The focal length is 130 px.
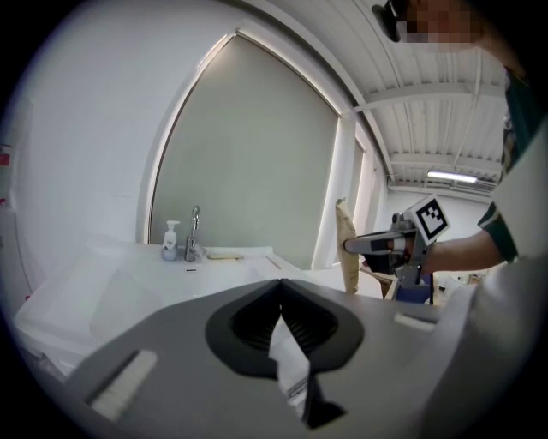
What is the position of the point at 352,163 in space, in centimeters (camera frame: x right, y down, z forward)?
(100.8, -72.9, 148.0)

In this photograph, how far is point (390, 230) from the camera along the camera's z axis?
0.678 ft

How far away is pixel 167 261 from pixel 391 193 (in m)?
5.018

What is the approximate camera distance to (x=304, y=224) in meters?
1.289

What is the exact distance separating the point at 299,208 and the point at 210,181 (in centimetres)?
79.8

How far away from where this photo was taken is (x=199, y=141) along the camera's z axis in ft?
2.015

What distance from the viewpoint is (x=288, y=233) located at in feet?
3.803

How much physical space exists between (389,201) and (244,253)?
4533mm

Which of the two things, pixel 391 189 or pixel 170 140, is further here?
pixel 391 189

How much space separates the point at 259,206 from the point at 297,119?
0.879 meters

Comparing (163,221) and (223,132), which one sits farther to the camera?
(223,132)

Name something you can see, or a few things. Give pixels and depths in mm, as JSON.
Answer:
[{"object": "faucet", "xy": [194, 226], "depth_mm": 407}, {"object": "packet", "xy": [349, 271], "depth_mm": 231}, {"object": "soap bottle", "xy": [171, 240], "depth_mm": 430}]

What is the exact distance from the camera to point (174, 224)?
43.6cm

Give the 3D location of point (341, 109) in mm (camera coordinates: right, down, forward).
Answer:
(881, -1473, 1317)

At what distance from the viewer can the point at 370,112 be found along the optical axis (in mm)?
1286

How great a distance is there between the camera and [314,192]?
4.297 ft

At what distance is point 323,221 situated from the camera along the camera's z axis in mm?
1483

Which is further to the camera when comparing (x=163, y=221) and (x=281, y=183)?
(x=281, y=183)
